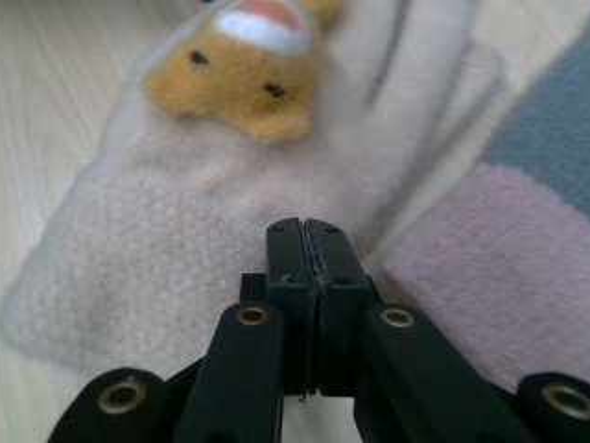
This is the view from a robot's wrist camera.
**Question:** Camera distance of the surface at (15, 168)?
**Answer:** Looks like 15.4 centimetres.

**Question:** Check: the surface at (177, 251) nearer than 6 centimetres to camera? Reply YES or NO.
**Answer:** NO

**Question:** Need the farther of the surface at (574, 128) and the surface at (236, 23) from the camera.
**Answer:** Farther: the surface at (574, 128)

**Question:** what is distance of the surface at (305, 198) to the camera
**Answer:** I'd say 11.7 centimetres.

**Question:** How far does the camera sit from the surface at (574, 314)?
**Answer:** Close to 10.7 centimetres.

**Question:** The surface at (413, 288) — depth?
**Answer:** Roughly 11.2 centimetres from the viewpoint.

